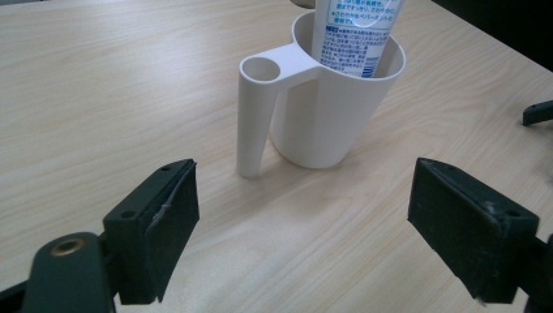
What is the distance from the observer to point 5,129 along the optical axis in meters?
0.21

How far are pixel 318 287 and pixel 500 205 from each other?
13.9 cm

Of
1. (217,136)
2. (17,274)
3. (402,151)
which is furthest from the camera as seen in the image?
(402,151)

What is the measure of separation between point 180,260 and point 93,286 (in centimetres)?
13.6

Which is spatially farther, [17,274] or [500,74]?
[500,74]

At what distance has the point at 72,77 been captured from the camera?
0.25 meters

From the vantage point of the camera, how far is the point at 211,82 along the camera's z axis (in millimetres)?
277

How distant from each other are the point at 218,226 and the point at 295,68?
0.379 ft

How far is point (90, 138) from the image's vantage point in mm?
217

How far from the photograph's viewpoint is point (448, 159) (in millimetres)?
270

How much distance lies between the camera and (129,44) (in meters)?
0.29

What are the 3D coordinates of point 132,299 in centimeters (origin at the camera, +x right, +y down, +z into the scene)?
(-3.4, 3.4, 6.6)

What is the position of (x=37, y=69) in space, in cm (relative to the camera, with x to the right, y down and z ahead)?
(-21.2, -7.7, 24.9)

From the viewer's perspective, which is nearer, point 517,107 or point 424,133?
point 424,133

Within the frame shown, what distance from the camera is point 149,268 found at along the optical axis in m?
0.07

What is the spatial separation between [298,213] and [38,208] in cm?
17.2

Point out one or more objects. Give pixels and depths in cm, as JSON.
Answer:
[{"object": "white cup", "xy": [333, 120], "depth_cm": 18.2}, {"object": "hollow tube-shaped handle", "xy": [257, 118], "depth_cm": 15.9}]

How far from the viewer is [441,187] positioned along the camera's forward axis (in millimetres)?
80
